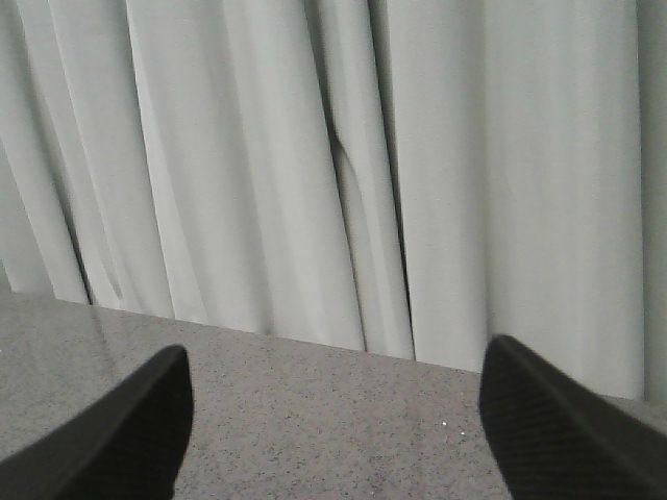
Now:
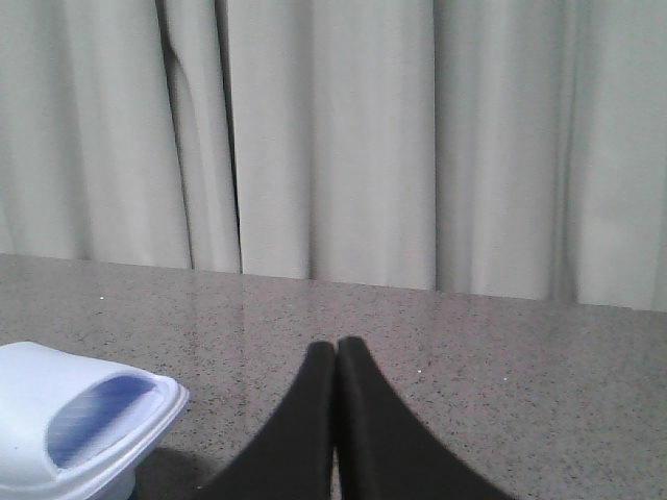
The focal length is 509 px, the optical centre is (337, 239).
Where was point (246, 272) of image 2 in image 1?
[420, 358]
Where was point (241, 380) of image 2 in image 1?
out of view
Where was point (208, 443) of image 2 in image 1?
out of view
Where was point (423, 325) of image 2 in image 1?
hidden
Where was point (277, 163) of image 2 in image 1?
[451, 253]
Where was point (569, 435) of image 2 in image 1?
out of view
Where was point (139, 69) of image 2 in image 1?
[309, 165]
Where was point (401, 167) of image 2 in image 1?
[601, 262]
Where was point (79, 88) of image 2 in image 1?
[255, 178]
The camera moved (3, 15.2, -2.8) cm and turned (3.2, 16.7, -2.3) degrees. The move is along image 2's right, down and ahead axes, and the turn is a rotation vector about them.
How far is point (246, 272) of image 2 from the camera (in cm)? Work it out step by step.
In image 1: (420, 358)
Lens distortion: small
With the camera's turn undone = (420, 358) rotated by (-3.2, -16.7, 2.3) degrees = (265, 388)
Disparity in y = 388 - 272 = 116 px
Pixels from centre = 388 - 239 = 149 px
Depth = (focal length * move down - pixels from centre * move ahead) / disparity = (509 * 15.2 - 149 * (-2.8)) / 116 = (7736.8 - (-417.2)) / 116 = 8154 / 116 = 70.3 cm
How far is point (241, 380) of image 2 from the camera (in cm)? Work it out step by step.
In image 1: out of view, so can't triangulate
Depth ~ 43.9 cm
